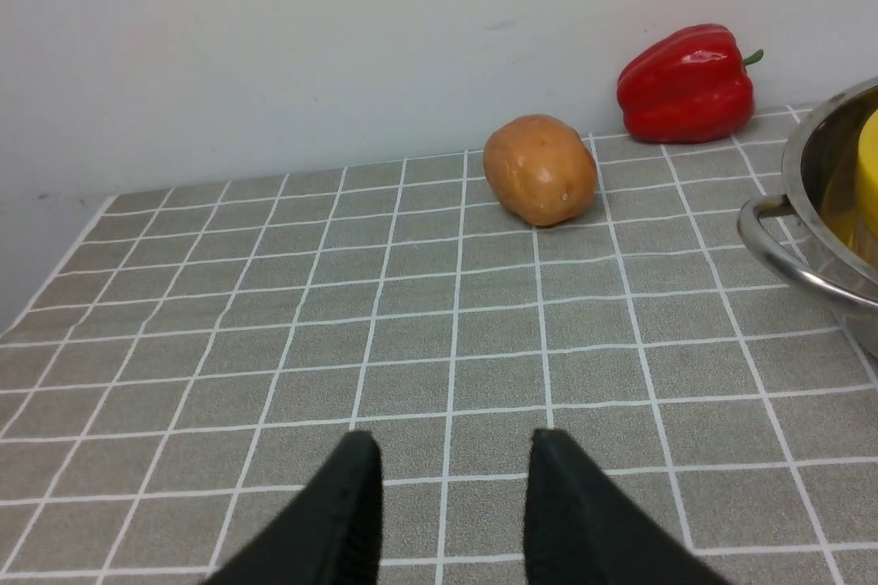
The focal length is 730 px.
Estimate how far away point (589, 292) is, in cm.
40.6
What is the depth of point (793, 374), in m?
0.331
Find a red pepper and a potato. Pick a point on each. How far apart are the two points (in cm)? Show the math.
Red pepper: at (686, 82), depth ≈ 50.0 cm
Potato: at (540, 169), depth ≈ 43.8 cm
Gap in the image plane ≈ 12.8 cm
Depth gap = 50.0 - 43.8 = 6.2 cm
Straight-line distance = √(gap in the image plane² + depth gap²) = √(12.8² + 6.2²) = 14.2 cm
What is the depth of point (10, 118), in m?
0.579
